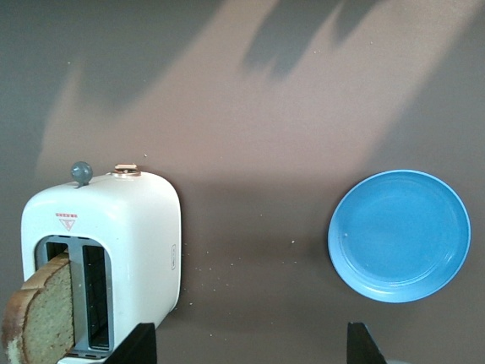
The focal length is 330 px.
<question>Can I get the width of the blue plate near (399, 236), in centimetres? Round it. Answer in JSON.</question>
<answer>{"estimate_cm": 20}</answer>
<question>The blue plate near (399, 236) from the white toaster near (128, 245), distance, in centimetres? Round it. Answer in JSON.</question>
<answer>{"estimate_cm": 37}</answer>
<question>Who is nearer to the camera, the blue plate near (399, 236) or the white toaster near (128, 245)? Answer in JSON.</question>
<answer>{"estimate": "white toaster"}</answer>
